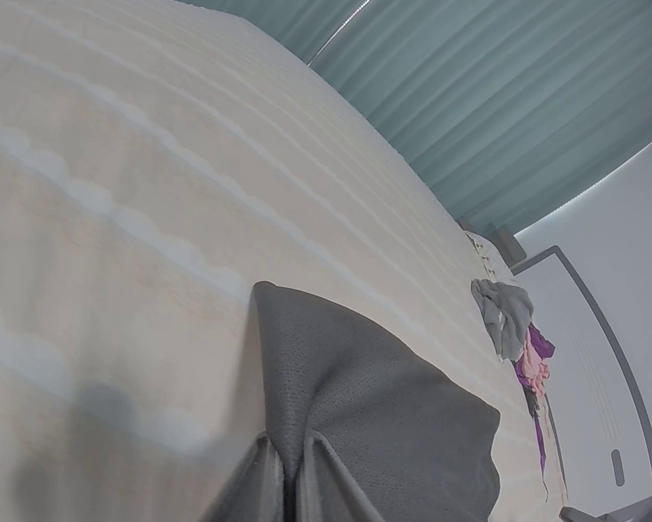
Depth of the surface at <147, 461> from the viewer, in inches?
2.4 inches

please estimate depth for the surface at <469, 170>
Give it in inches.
60.5 inches

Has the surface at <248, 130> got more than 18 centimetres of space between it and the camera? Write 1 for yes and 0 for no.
1

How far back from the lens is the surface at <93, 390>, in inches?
2.4 inches

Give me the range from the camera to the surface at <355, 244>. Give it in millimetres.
266 millimetres

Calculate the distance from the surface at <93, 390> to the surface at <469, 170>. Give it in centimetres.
185.5 centimetres

